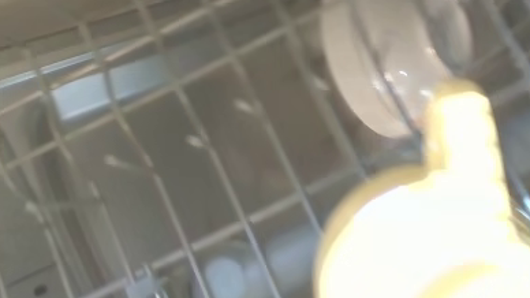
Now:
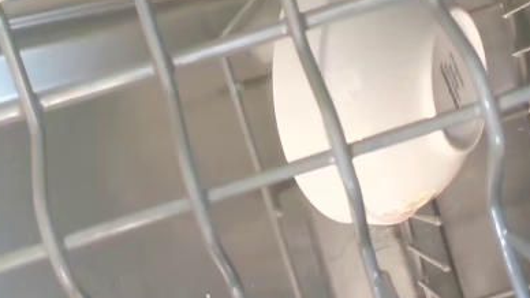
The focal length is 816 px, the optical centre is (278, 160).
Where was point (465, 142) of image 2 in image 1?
[457, 67]
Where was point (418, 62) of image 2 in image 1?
[415, 14]
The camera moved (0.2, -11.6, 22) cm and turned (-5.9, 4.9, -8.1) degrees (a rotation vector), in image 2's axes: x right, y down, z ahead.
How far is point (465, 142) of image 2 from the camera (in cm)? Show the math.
Match in image 1: (457, 67)
Lens distortion: small
Corrected for the turn = (457, 67) rotated by (5.9, -4.9, 8.1) degrees = (405, 4)
Shift in y = 4 - 142 = -138 px
Pixels from centre = 4 - 160 = -156 px
Depth = (focal length * move down - pixels from centre * move ahead) / shift = (816 * (-11.6) - (-156) * 22) / (-138) = (-9465.6 - (-3432)) / (-138) = -6033.6 / (-138) = 43.7 cm
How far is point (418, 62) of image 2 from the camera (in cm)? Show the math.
Match in image 1: (415, 14)
Lens distortion: small
Corrected for the turn = (415, 14) rotated by (5.9, -4.9, 8.1) degrees = (372, -56)
Shift in y = -56 - 62 = -118 px
Pixels from centre = -56 - 160 = -216 px
Depth = (focal length * move down - pixels from centre * move ahead) / shift = (816 * (-11.6) - (-216) * 22) / (-118) = (-9465.6 - (-4752)) / (-118) = -4713.6 / (-118) = 39.9 cm
